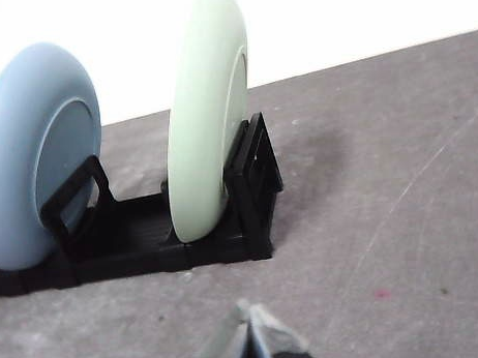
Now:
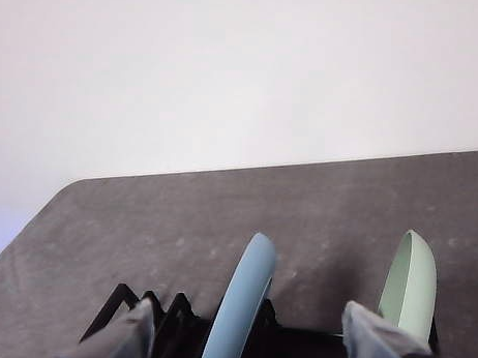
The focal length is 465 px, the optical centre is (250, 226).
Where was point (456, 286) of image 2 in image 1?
[299, 145]
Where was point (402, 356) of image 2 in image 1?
on the gripper
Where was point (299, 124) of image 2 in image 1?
[149, 63]
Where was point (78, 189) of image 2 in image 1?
out of view
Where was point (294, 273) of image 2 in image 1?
[141, 175]
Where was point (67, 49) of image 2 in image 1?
out of view
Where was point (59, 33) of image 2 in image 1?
out of view
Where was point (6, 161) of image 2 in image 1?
out of view
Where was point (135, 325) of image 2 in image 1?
on the gripper
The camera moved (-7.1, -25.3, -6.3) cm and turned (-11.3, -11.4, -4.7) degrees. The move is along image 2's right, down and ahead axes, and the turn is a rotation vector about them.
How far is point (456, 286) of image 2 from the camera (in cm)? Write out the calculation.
Match in image 1: (299, 145)
Lens distortion: small
With the camera's turn undone = (299, 145) rotated by (11.3, 11.4, 4.7) degrees = (413, 48)
Shift in y = 48 - 286 = -238 px
Pixels from centre = 48 - 226 = -178 px
Depth = (focal length * move down - pixels from centre * move ahead) / shift = (465 * (-25.3) - (-178) * (-6.3)) / (-238) = (-11764.5 - 1121.4) / (-238) = -12885.9 / (-238) = 54.1 cm
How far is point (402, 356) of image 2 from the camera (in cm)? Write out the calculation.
Match in image 1: it moves with the camera, so can't triangulate
Estimated depth ≈ 9.8 cm
